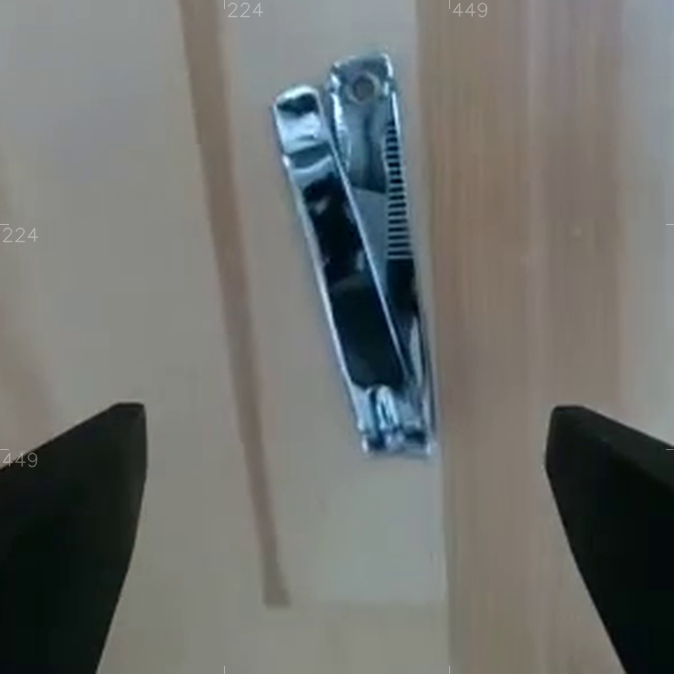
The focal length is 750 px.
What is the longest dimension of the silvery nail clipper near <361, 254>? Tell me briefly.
Roughly 8.1 centimetres at its longest.
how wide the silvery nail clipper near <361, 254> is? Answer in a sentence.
I'd put it at 2.1 centimetres.
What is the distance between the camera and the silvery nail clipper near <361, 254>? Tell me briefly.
Estimated at 15.2 centimetres.
